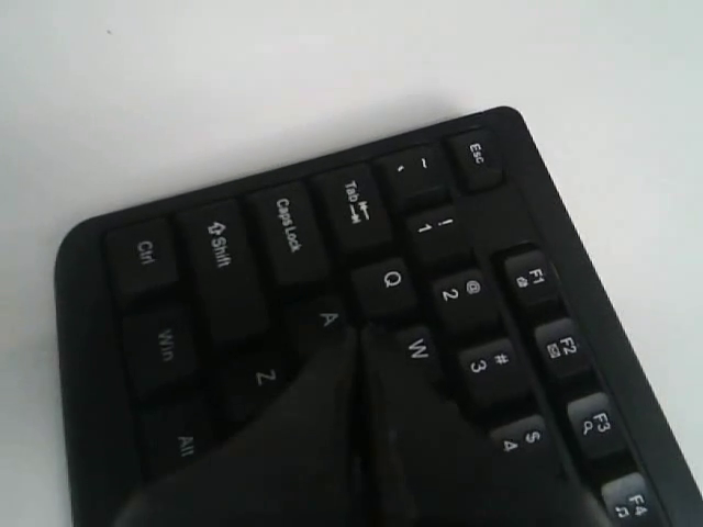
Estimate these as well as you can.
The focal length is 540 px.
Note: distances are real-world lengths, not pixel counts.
The spot at <208, 73> is how far from the spot at <130, 458>?
about 4.7 inches
I'm trying to tell which is farther from the camera, the spot at <558, 293> or the spot at <208, 73>.
the spot at <208, 73>
How far from the camera would you say the spot at <443, 301> is?
about 5.5 inches
I need to know which of the spot at <549, 239> and the spot at <130, 458> is farther from the camera.
the spot at <549, 239>
I want to know how far the spot at <219, 399> is from the camera.
about 5.2 inches
What's the camera's distance to the spot at <325, 211>?
about 5.8 inches
Determine the distance from the spot at <558, 293> to the spot at <325, 211>.
about 2.6 inches
